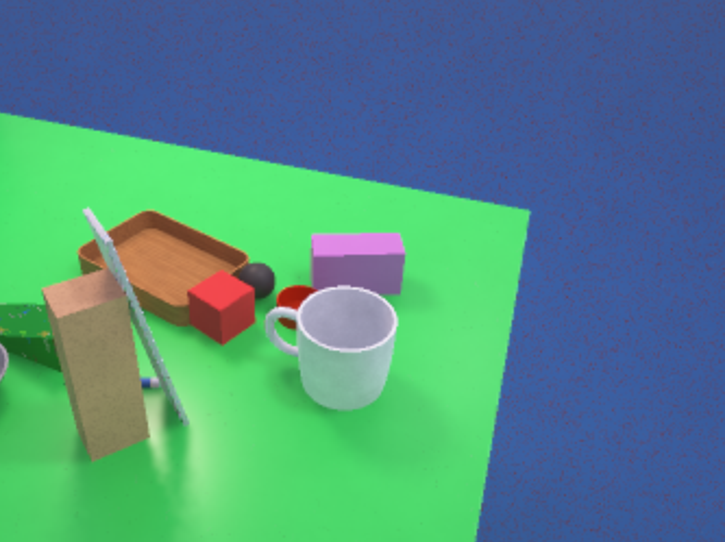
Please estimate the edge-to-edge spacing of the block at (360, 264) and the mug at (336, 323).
9 cm
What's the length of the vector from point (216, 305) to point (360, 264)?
17 cm
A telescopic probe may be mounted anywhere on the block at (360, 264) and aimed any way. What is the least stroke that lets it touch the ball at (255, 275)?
4 cm
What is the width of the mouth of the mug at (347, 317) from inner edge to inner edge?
9 cm
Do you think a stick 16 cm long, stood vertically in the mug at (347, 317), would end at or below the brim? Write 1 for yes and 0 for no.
0
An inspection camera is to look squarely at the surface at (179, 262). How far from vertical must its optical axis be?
0°
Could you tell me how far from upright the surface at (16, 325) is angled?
71°
